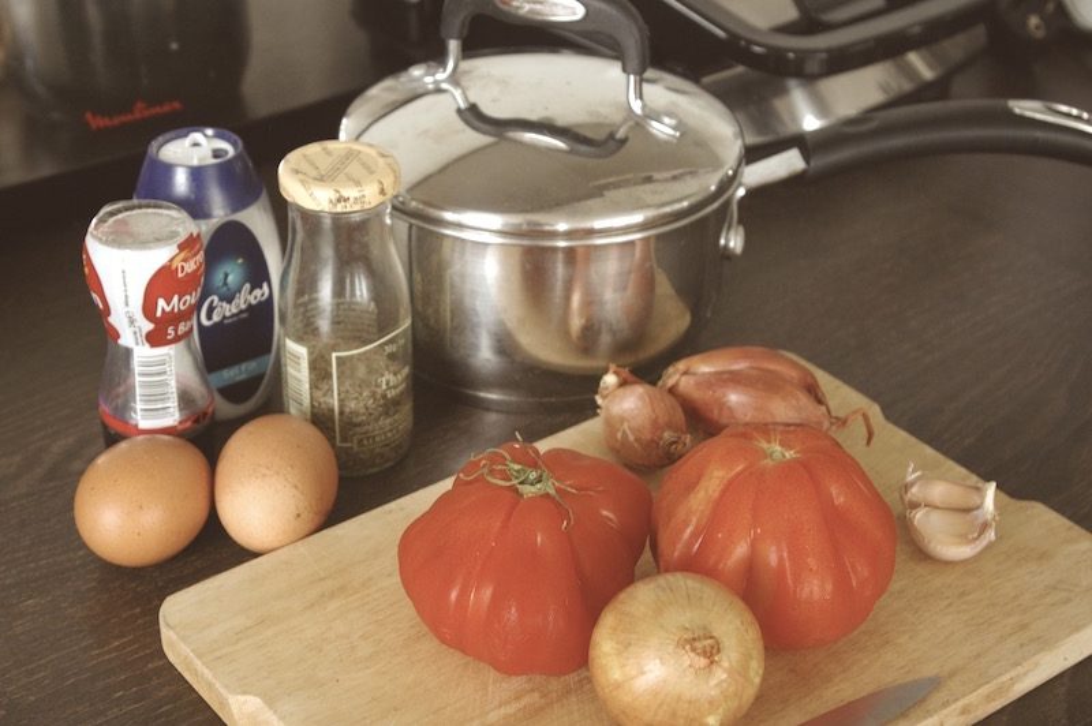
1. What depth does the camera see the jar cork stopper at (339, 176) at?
31.9 in
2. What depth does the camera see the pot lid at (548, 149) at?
35.3 in
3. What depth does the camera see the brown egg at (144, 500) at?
31.6 in
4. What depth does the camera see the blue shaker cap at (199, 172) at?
32.8 in
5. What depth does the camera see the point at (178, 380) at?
33.1 in
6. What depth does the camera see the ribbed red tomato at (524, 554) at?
30.1 in
